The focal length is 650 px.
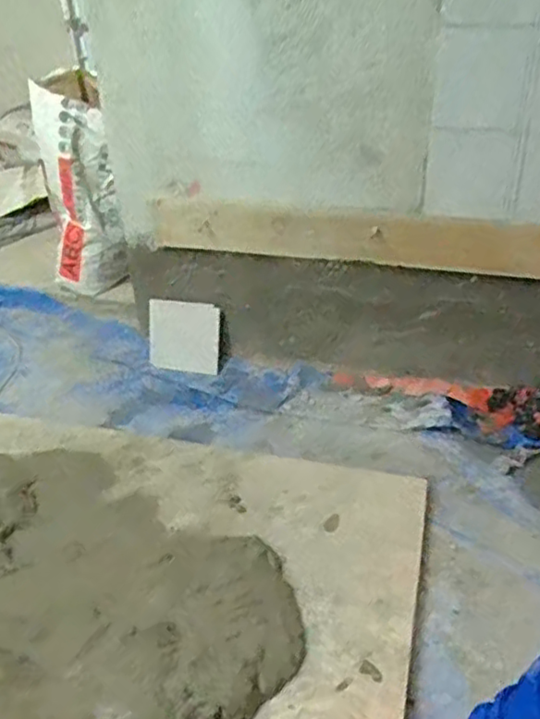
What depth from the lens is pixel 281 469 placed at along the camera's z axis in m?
1.146

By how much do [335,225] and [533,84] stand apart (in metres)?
0.392

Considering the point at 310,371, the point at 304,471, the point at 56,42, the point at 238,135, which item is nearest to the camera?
the point at 304,471

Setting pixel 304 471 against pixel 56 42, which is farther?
pixel 56 42

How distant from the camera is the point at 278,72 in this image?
3.785ft

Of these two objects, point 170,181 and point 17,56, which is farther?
point 17,56

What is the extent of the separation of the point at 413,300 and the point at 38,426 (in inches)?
31.39

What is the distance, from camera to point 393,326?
52.84 inches

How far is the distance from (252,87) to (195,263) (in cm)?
37.7

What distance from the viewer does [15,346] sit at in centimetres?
160.1

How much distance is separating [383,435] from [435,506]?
0.680ft

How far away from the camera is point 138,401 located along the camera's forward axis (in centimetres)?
136.3

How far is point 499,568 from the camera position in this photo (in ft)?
3.246

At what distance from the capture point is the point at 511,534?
1052 mm

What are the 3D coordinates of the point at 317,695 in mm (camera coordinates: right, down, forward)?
(59, 420, 819)

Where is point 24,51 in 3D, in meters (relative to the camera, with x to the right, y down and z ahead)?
(-0.780, -0.980, 2.034)

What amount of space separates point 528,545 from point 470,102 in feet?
2.450

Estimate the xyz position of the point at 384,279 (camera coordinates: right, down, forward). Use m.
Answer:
(0.225, -0.158, 1.277)

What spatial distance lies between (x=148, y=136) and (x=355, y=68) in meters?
0.415

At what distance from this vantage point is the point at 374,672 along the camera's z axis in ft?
2.738

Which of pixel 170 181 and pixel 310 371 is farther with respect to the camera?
pixel 310 371

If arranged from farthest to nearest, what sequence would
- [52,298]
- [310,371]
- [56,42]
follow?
[56,42], [52,298], [310,371]

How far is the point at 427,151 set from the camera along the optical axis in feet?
3.553
